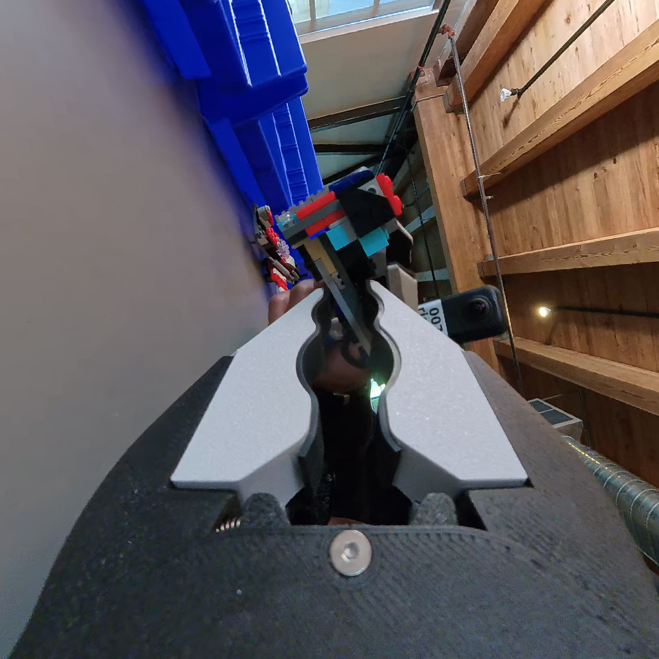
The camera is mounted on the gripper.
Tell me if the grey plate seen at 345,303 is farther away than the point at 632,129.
no
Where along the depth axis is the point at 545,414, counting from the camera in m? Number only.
3.4
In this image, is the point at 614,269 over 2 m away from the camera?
yes
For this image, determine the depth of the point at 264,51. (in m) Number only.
0.3
